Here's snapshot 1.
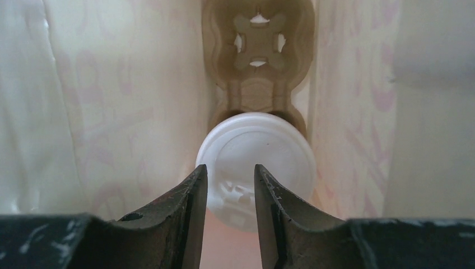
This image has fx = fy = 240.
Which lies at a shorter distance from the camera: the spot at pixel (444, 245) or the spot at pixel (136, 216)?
the spot at pixel (444, 245)
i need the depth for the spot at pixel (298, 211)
about 8.0 cm
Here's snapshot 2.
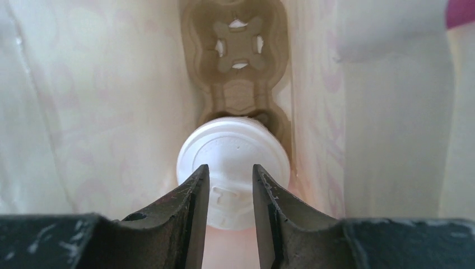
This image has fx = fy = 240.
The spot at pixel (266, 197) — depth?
about 9.6 cm
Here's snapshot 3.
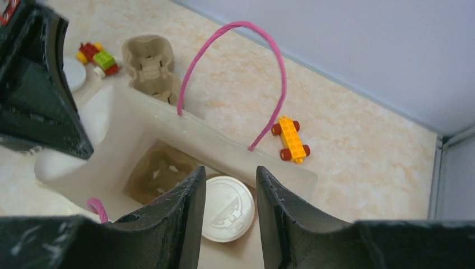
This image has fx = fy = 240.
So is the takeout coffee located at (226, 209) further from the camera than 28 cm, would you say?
yes
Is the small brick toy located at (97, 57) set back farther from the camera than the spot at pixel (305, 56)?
no
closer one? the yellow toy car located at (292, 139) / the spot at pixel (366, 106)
the yellow toy car located at (292, 139)
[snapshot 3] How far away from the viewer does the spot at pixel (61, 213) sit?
about 43.1 cm
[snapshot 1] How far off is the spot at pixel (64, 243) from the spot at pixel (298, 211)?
about 6.6 cm
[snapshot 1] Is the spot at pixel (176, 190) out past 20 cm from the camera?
no
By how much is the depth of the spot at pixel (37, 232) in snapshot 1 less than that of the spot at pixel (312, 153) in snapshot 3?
52.9 cm
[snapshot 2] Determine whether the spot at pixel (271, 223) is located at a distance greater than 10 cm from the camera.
no
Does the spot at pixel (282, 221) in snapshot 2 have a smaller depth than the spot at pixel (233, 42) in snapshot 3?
yes
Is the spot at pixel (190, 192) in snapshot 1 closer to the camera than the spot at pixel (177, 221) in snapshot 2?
no
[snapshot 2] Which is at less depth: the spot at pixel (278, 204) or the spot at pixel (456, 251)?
the spot at pixel (456, 251)
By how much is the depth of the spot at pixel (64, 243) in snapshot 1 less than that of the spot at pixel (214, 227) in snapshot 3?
31.4 cm
